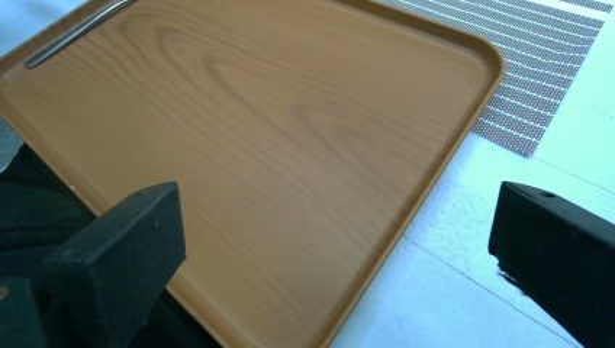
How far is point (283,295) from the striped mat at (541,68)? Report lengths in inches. 9.5 inches
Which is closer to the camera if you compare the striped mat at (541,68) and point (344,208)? point (344,208)
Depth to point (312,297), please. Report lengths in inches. 6.6 inches
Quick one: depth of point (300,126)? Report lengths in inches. 8.8 inches
